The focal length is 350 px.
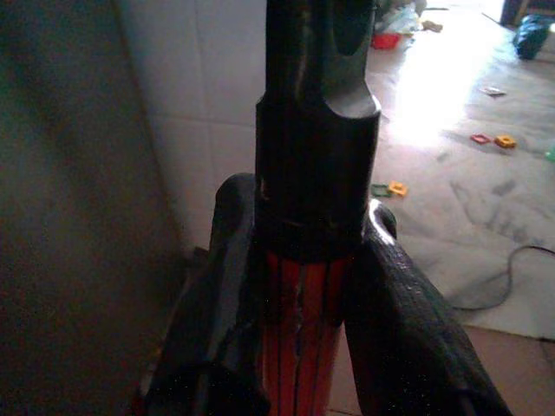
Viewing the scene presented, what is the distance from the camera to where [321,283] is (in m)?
0.076

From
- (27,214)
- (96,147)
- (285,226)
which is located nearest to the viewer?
(285,226)

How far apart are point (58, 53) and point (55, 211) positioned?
0.195 m

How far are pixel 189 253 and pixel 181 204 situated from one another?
0.138 m

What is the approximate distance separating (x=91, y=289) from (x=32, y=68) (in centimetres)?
30.8

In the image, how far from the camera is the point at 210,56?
1.964ft

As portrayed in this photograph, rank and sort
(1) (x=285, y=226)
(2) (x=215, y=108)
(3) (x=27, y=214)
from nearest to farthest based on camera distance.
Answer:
(1) (x=285, y=226) → (3) (x=27, y=214) → (2) (x=215, y=108)

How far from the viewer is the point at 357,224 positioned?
7.3 centimetres

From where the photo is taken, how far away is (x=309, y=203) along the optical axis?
2.62 inches

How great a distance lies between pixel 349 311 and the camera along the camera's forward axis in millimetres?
81

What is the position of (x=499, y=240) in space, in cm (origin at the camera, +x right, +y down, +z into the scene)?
(70.6, 11.4, 113.7)

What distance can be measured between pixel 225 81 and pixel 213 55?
0.046 metres

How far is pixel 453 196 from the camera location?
1.312 meters

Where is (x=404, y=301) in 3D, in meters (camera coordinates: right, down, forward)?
(0.022, 0.017, 0.064)

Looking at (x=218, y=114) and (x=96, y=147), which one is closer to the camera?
(x=96, y=147)

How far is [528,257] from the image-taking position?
1082 millimetres

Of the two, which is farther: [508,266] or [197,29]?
[508,266]

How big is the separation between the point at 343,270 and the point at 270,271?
1.6 cm

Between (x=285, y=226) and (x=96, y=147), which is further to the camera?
(x=96, y=147)

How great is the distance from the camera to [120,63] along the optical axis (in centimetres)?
56.3

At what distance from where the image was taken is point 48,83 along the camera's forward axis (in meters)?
0.425

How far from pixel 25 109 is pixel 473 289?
1.068 m

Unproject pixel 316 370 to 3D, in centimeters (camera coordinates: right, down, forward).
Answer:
(1.0, 4.4, 9.5)
